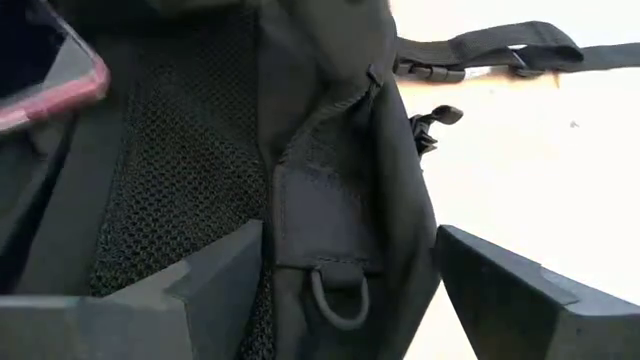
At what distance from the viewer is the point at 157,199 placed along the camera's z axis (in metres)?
0.119

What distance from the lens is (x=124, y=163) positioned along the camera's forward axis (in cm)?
12.5

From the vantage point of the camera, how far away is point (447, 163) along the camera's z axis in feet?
0.638

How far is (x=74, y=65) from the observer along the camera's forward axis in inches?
5.28

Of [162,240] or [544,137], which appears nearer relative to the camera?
[162,240]

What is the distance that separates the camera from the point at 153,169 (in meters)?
0.125

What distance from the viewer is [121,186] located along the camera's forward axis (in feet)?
0.394

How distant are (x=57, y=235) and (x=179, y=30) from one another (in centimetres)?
10.7

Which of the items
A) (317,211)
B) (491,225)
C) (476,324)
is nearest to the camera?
(476,324)

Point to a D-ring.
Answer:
[335, 294]

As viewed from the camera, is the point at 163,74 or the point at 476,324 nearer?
the point at 476,324

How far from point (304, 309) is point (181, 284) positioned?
0.049 metres

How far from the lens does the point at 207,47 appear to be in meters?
0.158

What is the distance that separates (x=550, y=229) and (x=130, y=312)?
0.193 metres

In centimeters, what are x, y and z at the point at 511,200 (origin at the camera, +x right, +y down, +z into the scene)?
(10.6, 1.0, 18.0)

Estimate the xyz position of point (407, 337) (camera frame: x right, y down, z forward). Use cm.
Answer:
(2.9, 5.3, 11.0)

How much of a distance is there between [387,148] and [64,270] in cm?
11.6

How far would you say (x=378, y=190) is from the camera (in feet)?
0.402
